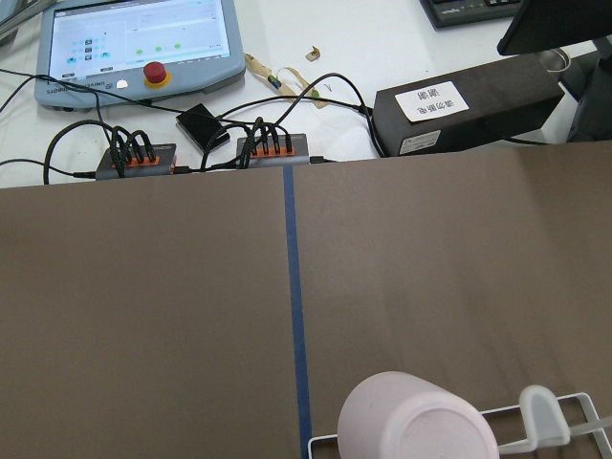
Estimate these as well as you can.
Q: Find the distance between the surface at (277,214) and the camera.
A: 44.3 cm
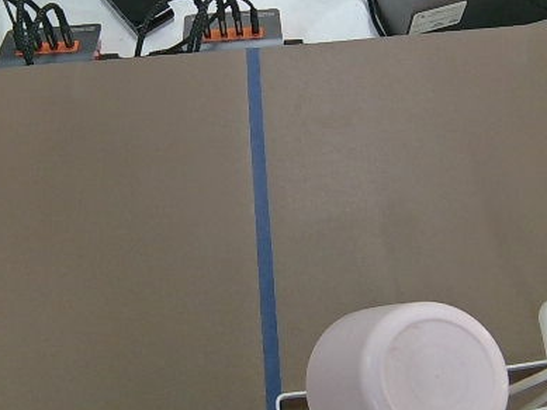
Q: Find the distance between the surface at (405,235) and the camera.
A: 43.9 cm
